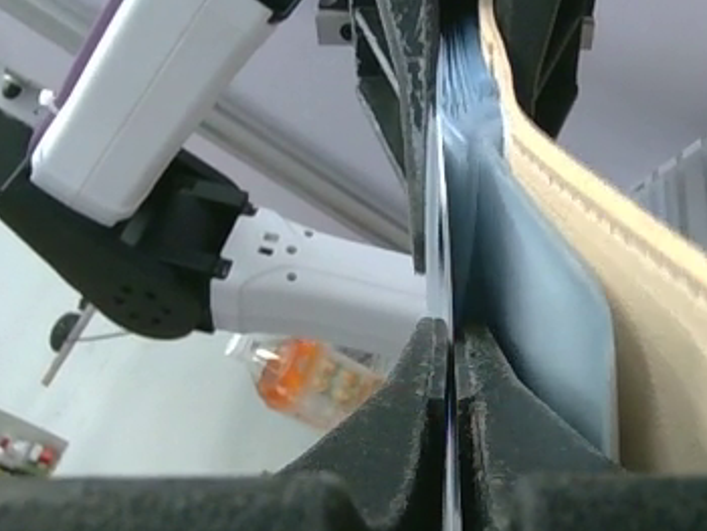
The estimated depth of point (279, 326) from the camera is 0.474 m.
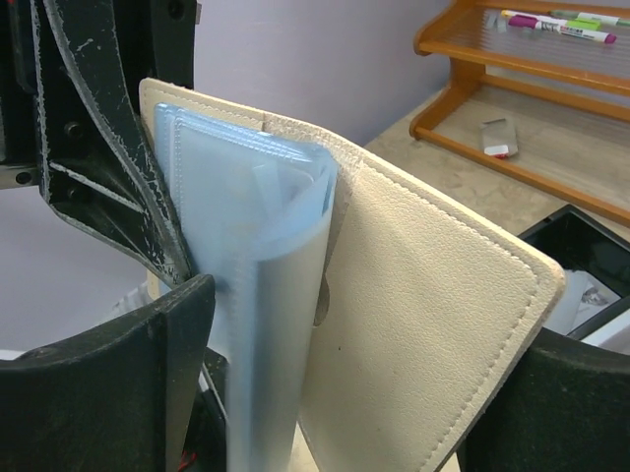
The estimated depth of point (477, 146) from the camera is 0.630 m.
